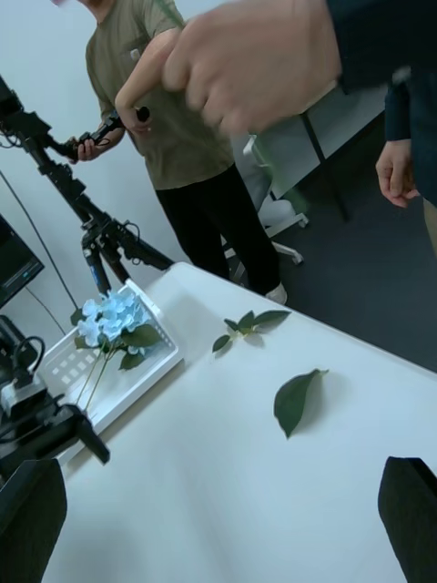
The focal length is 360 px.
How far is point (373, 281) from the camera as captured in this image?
1.676 m

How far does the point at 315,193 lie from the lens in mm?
2617

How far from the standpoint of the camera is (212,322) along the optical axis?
2.556 feet

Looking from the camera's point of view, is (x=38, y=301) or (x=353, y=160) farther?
(x=353, y=160)

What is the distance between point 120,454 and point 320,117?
2.816 metres

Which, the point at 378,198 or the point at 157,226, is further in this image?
the point at 157,226

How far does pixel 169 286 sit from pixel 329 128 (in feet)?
7.854

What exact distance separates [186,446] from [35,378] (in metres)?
0.274

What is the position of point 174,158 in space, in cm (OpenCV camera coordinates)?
(-15.1, -51.4, 136.1)

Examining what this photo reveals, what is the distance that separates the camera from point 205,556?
427 mm

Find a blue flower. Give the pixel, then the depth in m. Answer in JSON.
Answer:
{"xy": [115, 316], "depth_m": 0.718}

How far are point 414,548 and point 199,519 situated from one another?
17.88 inches

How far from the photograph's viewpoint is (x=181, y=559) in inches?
17.32

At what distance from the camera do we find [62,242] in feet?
7.079

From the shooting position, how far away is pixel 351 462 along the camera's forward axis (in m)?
0.416

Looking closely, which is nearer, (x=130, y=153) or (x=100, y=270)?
(x=100, y=270)

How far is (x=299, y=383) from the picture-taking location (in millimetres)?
511

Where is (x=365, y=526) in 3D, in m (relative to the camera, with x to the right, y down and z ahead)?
(0.155, 0.240, 0.363)
